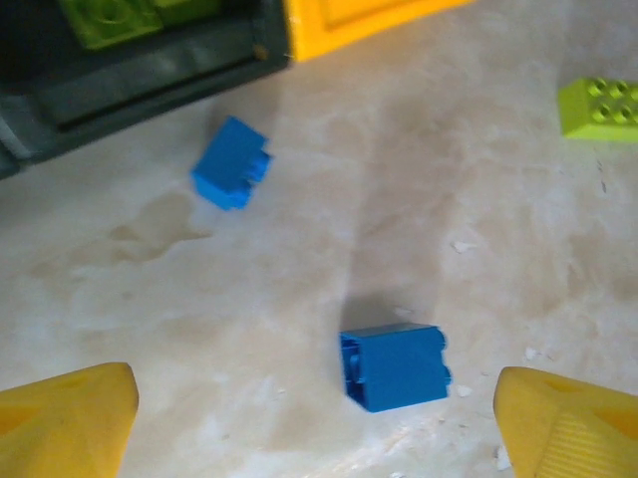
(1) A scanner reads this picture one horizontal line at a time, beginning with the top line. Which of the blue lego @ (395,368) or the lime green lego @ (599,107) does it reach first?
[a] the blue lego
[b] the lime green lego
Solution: b
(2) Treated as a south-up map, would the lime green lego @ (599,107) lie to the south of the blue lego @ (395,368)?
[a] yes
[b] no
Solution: a
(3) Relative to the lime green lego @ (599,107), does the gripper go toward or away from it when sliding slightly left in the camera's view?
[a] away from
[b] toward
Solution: a
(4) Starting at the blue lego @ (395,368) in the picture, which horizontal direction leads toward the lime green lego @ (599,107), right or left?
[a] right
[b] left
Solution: a
